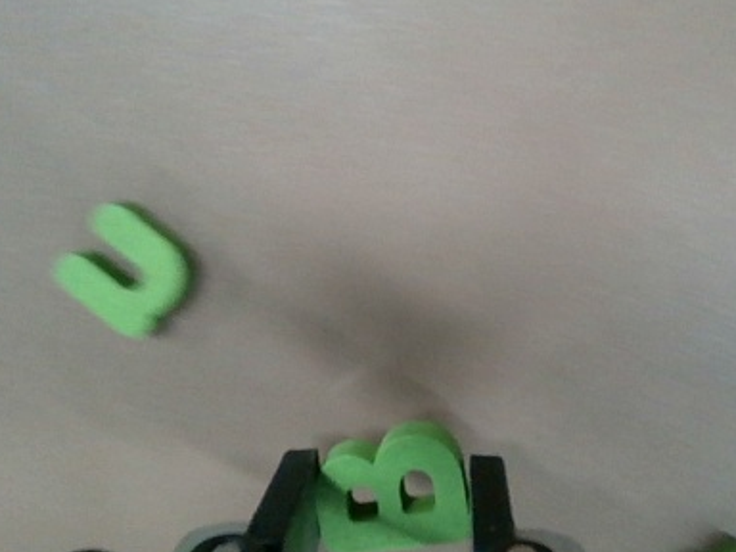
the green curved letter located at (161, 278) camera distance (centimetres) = 17
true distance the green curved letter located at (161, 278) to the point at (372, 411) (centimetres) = 6
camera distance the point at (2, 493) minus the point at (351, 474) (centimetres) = 3
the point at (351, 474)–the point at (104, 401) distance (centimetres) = 6
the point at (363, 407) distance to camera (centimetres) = 17
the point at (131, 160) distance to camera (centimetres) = 17
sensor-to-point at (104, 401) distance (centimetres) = 18
